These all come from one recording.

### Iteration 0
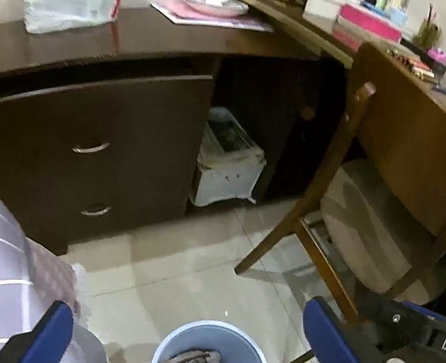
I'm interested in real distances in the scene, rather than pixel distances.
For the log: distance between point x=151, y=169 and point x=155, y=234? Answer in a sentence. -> I'd say 0.309 m.
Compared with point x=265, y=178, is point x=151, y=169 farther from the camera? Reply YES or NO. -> NO
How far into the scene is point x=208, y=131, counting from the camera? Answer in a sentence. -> I'd say 1.084 m.

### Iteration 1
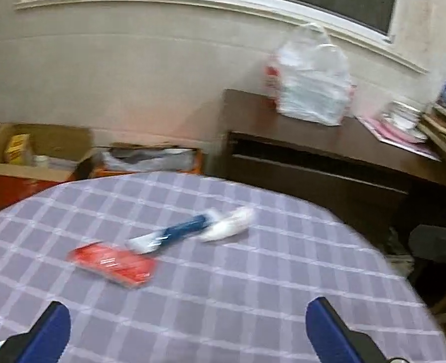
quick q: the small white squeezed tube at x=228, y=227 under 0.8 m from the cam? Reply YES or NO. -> YES

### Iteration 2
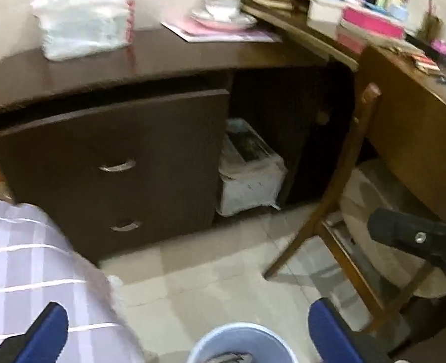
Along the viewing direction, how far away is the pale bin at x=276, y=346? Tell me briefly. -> Maybe 0.612 m.
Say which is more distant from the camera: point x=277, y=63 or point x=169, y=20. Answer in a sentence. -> Point x=169, y=20 is the more distant one.
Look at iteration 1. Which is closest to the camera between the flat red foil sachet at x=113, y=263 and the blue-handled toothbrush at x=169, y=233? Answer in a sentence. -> The nearer one is the flat red foil sachet.
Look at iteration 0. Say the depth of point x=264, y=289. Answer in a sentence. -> It's about 0.974 m away.
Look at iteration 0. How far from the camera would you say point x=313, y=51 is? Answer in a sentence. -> The depth is 0.833 m.
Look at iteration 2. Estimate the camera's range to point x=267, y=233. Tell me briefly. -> Around 1.159 m.
